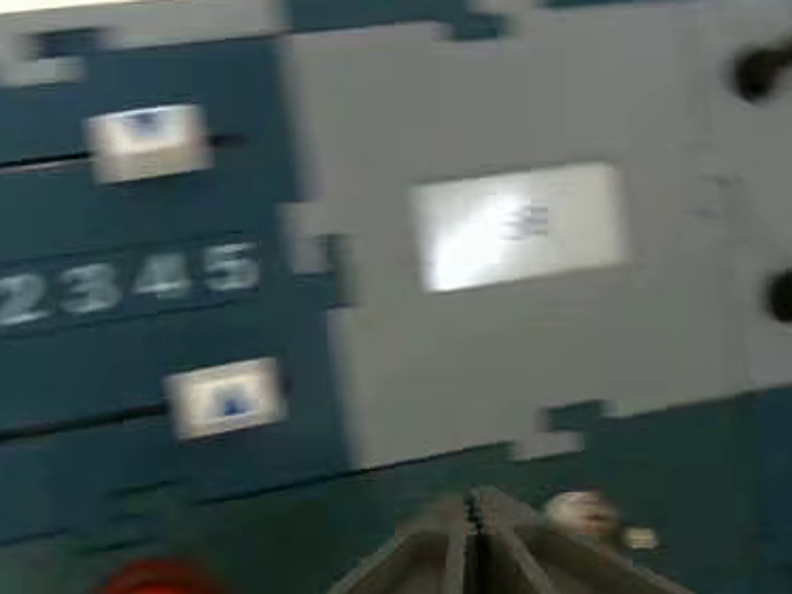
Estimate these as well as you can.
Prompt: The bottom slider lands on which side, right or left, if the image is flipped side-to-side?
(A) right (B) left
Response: A

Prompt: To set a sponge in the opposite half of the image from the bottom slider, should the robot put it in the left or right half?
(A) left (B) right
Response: B

